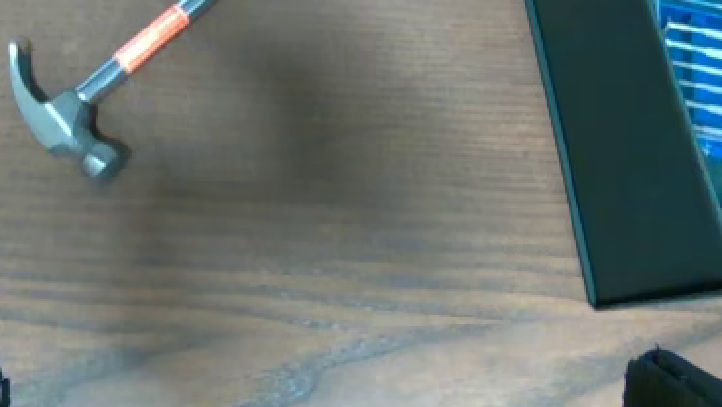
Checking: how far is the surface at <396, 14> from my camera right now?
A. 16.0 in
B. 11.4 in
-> B
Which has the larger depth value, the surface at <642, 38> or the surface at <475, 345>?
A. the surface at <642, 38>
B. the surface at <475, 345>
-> B
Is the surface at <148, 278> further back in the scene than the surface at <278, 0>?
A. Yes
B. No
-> B
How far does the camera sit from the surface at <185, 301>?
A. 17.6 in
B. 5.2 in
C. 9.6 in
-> C
